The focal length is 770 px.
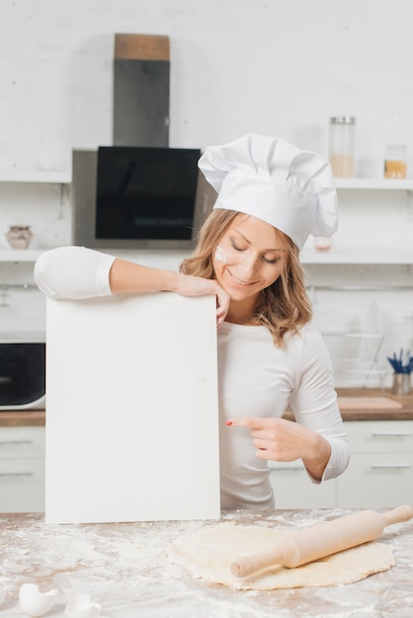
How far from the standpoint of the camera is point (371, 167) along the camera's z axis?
336 cm

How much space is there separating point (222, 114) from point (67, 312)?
2.06 m

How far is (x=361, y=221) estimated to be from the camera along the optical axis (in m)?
3.37

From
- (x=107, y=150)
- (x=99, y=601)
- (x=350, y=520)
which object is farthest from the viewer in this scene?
(x=107, y=150)

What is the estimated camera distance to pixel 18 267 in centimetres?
319

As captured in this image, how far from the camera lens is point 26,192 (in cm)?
318

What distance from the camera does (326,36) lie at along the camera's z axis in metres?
3.29

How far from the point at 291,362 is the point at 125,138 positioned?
1.68 m

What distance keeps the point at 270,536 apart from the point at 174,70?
2392 mm

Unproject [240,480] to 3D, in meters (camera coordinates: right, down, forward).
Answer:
(0.07, 0.35, 1.57)

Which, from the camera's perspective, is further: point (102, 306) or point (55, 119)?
point (55, 119)

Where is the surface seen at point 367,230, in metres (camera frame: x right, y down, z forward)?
(0.71, -0.34, 3.38)

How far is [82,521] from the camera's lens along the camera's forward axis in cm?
135

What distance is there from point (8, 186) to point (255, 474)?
202 cm

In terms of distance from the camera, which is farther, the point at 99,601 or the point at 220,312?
the point at 220,312

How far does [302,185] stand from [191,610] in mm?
817

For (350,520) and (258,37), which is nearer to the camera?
(350,520)

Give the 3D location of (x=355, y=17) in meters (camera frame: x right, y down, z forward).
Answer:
(0.64, -1.25, 3.30)

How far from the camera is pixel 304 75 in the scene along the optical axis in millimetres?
3289

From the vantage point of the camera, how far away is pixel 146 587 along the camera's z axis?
3.54 feet

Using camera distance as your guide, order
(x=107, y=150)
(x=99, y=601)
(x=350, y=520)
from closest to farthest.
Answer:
(x=99, y=601) → (x=350, y=520) → (x=107, y=150)

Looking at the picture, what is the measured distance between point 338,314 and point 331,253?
0.28 meters

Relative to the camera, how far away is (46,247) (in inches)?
126
